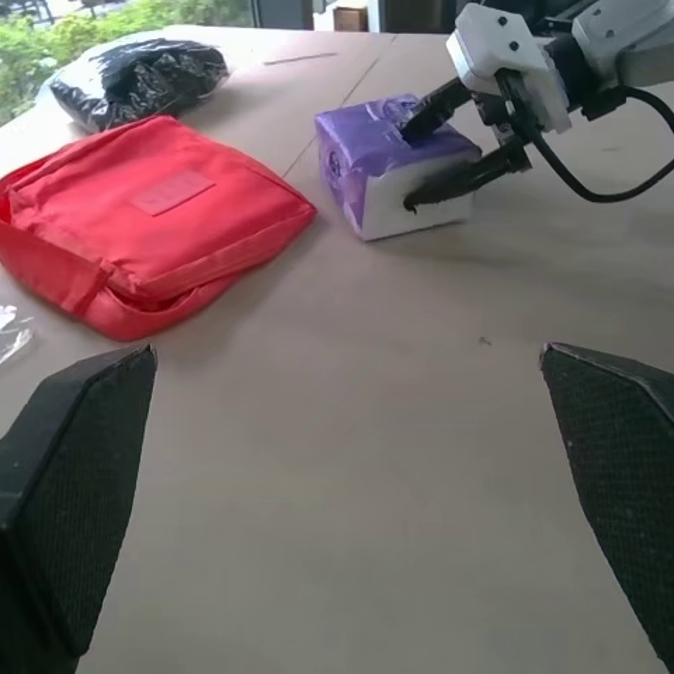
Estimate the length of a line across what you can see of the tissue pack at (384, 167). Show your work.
Actual span ~ 12.8 cm
Edges: (321, 182), (479, 147)
Span in the image = sqrt((479 - 321)**2 + (182 - 147)**2) = 162 px
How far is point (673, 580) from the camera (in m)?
0.067
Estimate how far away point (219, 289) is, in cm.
39.2
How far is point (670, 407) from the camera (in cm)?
6.8
